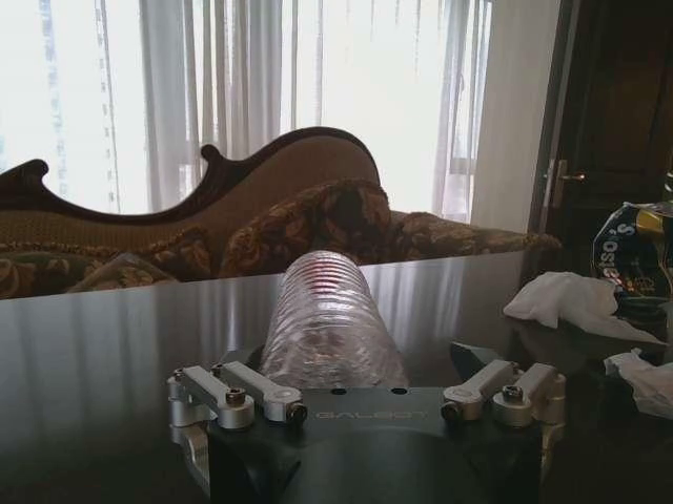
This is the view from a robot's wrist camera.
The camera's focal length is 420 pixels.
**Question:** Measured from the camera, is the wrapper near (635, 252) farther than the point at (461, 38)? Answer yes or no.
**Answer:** No

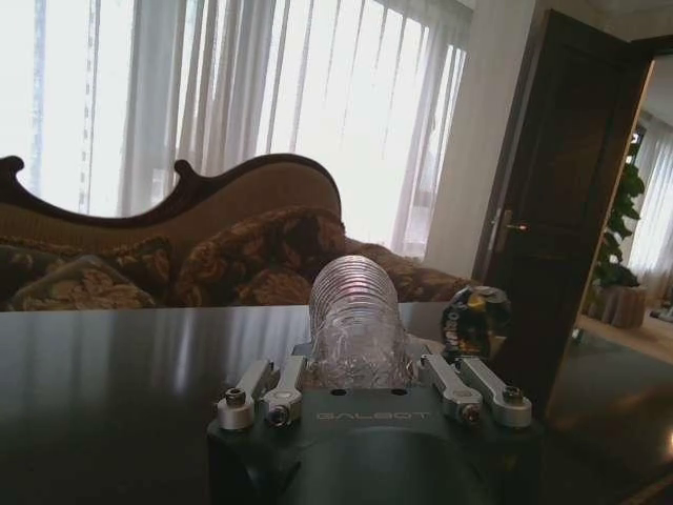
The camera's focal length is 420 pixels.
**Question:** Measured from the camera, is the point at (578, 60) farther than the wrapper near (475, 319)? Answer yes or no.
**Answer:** Yes

